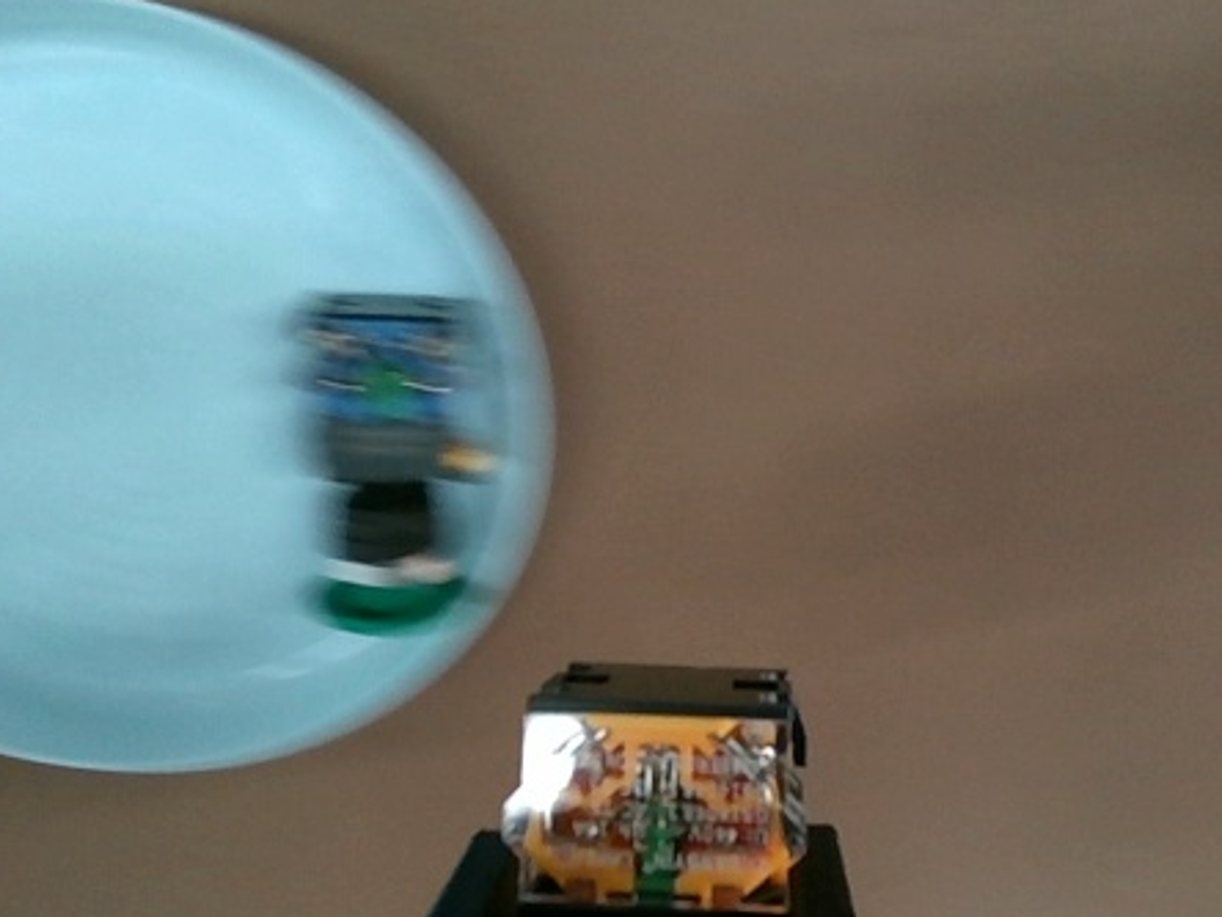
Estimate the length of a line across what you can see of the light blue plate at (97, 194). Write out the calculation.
Physical span ≈ 18.1 cm
Edge pixels: (191, 15), (191, 766)
Span in the image = 766 − 15 = 751 px
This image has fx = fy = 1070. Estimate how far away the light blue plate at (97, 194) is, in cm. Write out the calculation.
Distance = focal length × physical span / span in the image = 1070 × 18.1 / 751 = 25.8 cm
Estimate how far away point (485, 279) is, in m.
0.252
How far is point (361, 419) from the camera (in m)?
0.242
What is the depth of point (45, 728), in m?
0.267
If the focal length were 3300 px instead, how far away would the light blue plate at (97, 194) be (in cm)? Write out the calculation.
Distance = focal length × physical span / span in the image = 3300 × 18.1 / 751 = 79.5 cm
